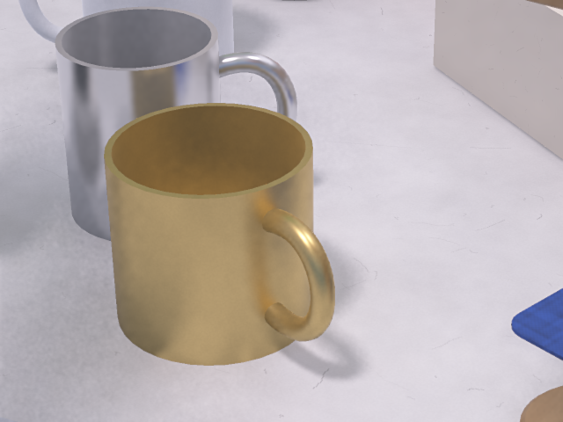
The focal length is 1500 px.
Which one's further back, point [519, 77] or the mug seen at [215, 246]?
point [519, 77]
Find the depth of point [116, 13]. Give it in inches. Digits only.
28.5
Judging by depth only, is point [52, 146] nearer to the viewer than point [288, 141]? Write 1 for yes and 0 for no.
0
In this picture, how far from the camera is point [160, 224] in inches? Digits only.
23.3
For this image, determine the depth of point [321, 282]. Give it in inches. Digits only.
22.7
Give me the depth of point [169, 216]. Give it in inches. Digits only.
23.1
